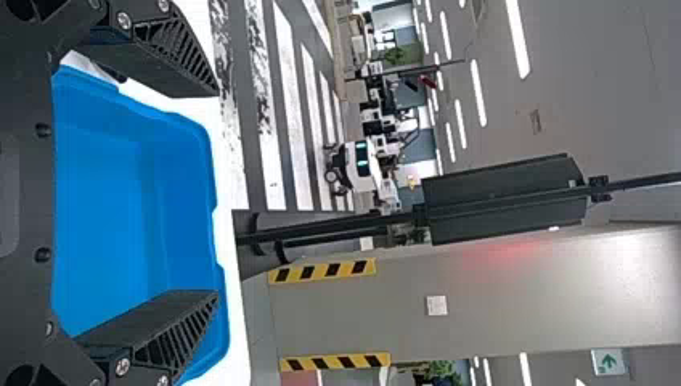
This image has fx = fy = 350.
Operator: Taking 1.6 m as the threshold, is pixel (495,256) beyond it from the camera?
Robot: Yes.
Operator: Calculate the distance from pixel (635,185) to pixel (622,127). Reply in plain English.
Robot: Taking depth into account, pixel (635,185) and pixel (622,127) are 1.43 m apart.
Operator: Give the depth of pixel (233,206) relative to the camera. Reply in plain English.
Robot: The camera is separated from pixel (233,206) by 2.22 m.
